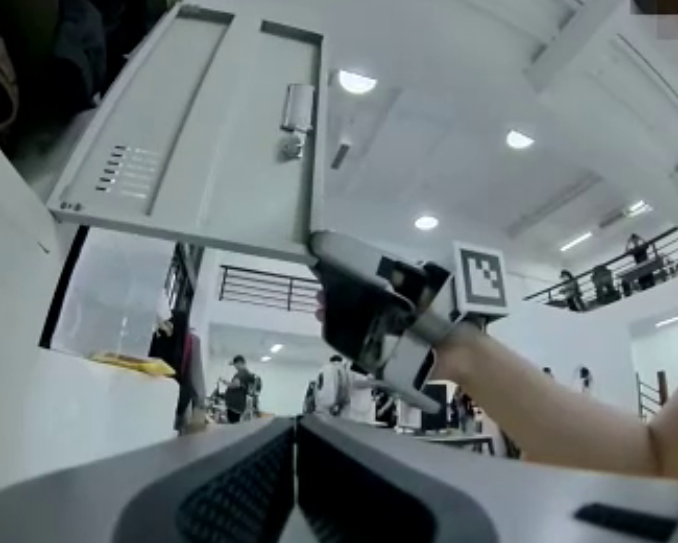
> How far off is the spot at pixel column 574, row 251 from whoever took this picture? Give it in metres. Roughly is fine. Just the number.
6.3
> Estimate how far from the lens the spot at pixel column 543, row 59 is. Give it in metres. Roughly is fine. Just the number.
1.3
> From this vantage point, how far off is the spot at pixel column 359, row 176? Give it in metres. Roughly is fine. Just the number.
5.1
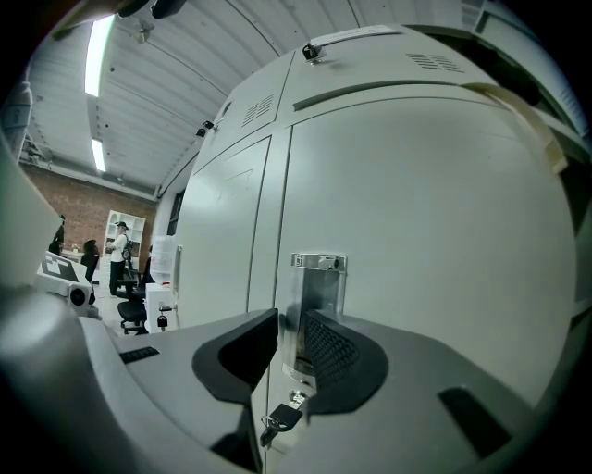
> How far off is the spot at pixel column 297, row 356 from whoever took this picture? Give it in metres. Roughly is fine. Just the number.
0.1
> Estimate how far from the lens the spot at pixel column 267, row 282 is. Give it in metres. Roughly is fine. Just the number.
0.1
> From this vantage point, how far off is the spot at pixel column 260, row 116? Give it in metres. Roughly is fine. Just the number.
0.2
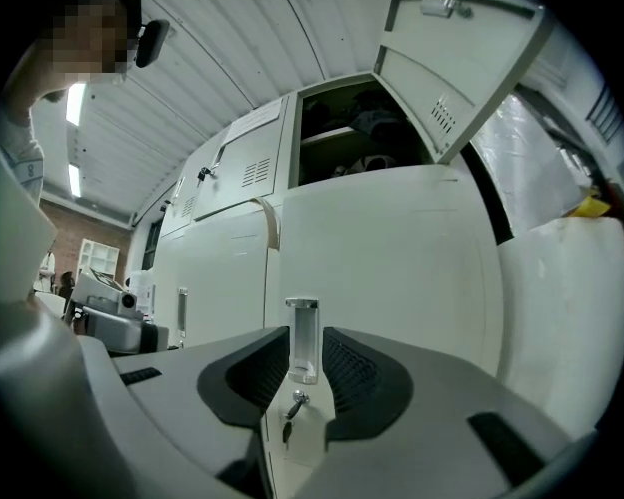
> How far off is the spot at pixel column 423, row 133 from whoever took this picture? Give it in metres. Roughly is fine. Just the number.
0.2
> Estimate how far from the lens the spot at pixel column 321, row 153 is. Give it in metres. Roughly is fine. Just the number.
0.4
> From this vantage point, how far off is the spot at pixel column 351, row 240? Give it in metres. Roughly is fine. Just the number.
0.2
